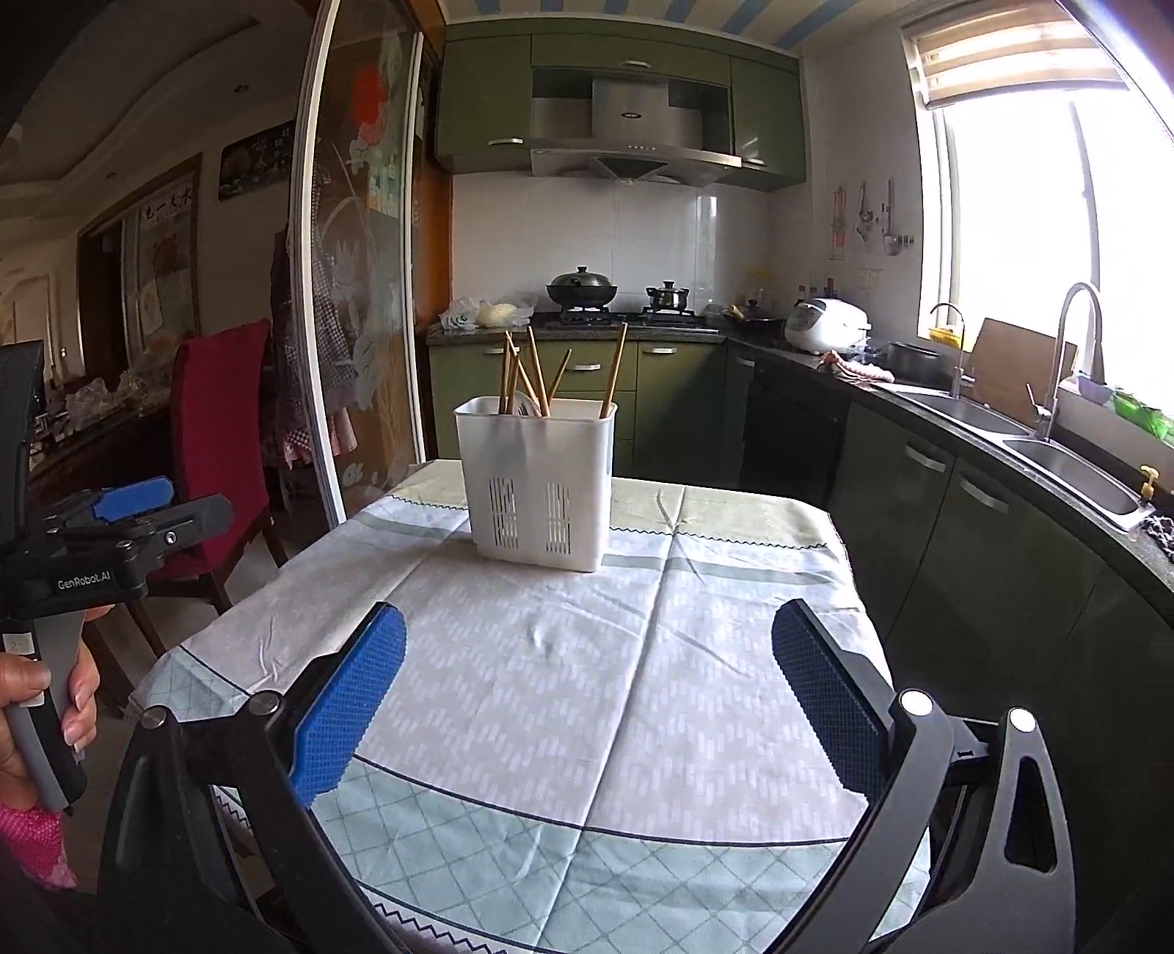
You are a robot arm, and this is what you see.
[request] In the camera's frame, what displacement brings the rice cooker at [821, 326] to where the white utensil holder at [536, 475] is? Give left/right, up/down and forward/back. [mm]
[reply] 881 mm to the left, then 549 mm down, then 967 mm back
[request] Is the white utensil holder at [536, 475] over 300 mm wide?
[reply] no
